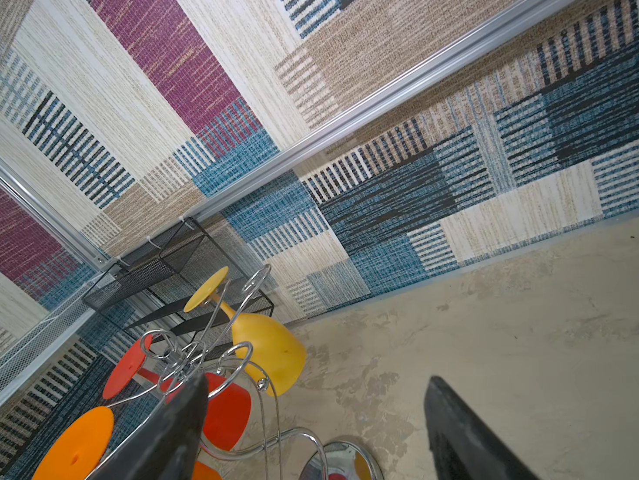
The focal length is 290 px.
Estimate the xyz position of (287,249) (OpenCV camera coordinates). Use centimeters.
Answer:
(-7.9, 2.0, 71.3)

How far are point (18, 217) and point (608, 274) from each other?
1.216 m

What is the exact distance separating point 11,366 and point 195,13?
0.739 meters

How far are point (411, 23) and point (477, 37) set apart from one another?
0.115m

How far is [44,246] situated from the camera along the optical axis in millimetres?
739

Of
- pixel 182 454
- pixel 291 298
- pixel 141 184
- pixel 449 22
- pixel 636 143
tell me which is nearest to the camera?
pixel 182 454

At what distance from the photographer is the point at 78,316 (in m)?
0.666

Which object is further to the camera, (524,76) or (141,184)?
(141,184)

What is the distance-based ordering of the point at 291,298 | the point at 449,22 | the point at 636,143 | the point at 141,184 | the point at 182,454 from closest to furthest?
the point at 182,454 < the point at 449,22 < the point at 636,143 < the point at 141,184 < the point at 291,298

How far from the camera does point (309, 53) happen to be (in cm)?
47.7

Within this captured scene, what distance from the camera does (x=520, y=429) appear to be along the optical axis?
0.381 m

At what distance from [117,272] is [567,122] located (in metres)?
1.017

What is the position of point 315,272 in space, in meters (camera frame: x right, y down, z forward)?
(-0.011, 0.074, 0.737)

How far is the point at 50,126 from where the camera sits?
1.993 ft

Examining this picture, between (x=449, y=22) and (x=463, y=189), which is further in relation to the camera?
(x=463, y=189)

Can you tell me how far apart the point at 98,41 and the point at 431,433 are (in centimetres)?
69.4

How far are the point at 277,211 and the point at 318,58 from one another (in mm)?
299

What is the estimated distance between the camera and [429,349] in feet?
1.737

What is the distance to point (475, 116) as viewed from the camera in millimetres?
498

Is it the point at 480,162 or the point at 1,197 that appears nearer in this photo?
the point at 480,162

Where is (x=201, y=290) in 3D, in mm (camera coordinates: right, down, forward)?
(-166, 65, 411)

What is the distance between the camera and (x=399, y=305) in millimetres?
647

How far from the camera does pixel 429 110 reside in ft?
1.655
